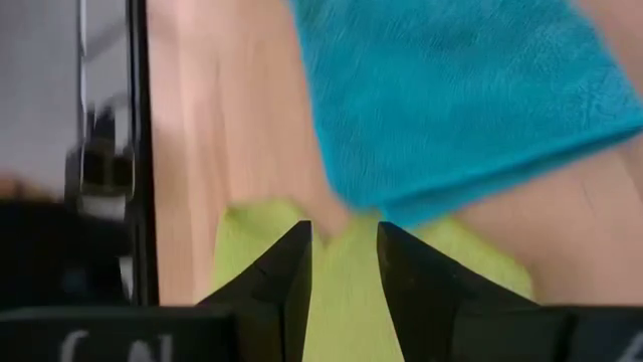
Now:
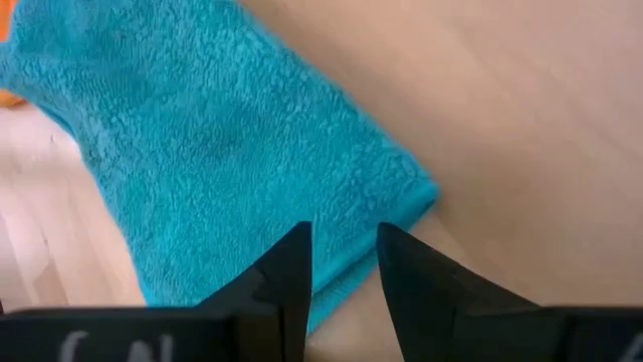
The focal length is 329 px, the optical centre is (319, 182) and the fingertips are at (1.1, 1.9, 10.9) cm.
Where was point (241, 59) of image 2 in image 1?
out of view
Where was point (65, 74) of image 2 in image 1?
out of view
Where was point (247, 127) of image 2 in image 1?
[484, 33]
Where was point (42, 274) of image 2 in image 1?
[207, 98]
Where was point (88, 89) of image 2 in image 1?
out of view
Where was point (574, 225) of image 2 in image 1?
out of view
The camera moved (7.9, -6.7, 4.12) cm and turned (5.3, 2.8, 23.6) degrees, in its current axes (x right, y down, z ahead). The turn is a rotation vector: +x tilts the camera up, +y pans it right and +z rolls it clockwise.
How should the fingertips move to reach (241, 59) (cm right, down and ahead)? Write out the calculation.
Match in image 1: out of view, so can't triangulate
Depth ≈ 15.4 cm
Right of the camera = (x - centre x) · depth / focal length = (241 - 319) · 15.4 / 329 = -3.7 cm
Down from the camera = (y - centre y) · depth / focal length = (59 - 182) · 15.4 / 329 = -5.8 cm
Offset = (right, down, depth) - fingertips = (-3.7, -5.8, 15.4) - (1.1, 1.9, 10.9) = (-4.8, -7.7, 4.5) cm
Would closing now pinch that exact spot? no
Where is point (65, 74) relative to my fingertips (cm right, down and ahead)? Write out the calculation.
Match in image 1: out of view, so can't triangulate
Depth ≈ 19.5 cm
Right of the camera ≈ -15.2 cm
Down from the camera ≈ -6.5 cm
Offset = (right, down, depth) - fingertips = (-15.2, -6.5, 19.5) - (1.1, 1.9, 10.9) = (-16.3, -8.4, 8.6) cm
Would closing now pinch that exact spot? no
